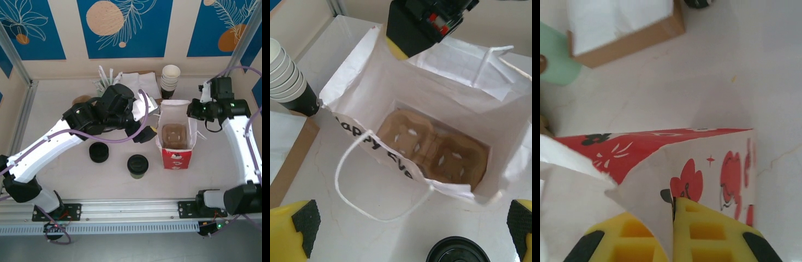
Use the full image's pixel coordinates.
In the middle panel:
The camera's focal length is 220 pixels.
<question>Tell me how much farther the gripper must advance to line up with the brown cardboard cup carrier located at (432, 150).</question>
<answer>0.272 m.</answer>
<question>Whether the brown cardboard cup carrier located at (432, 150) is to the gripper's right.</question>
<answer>Yes.</answer>
